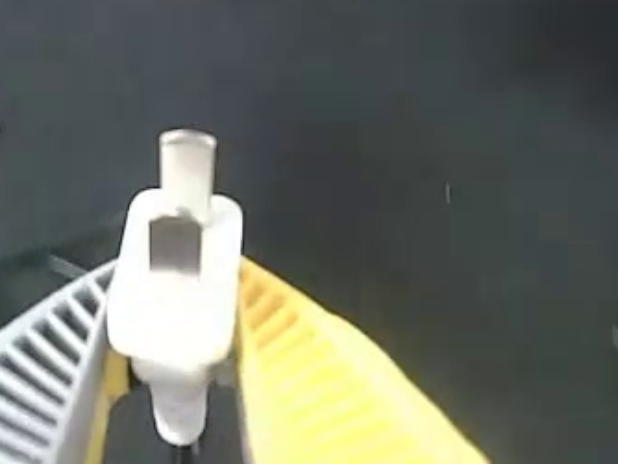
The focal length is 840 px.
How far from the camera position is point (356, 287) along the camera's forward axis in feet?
0.98

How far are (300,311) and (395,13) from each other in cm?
24.9

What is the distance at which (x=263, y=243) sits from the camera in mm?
308

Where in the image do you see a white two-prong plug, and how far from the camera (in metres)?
(173,263), 0.117 metres

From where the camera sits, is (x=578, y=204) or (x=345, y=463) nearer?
(x=345, y=463)

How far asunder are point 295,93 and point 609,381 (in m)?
0.15

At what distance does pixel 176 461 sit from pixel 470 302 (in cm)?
10.9

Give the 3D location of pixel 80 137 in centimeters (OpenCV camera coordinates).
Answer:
(-9.3, -3.8, 33.3)

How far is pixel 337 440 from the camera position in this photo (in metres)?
0.10

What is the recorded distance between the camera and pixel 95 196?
322mm

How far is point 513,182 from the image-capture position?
31.0 cm

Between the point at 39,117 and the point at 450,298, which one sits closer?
the point at 450,298

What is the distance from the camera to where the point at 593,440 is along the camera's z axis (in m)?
0.27

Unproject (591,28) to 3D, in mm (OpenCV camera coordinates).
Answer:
(107, -78, 334)

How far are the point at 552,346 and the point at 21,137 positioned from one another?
0.702 ft

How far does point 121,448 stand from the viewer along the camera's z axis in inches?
11.05

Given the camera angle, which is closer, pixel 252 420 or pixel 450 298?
pixel 252 420

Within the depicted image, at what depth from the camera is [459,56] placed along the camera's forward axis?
1.093 ft
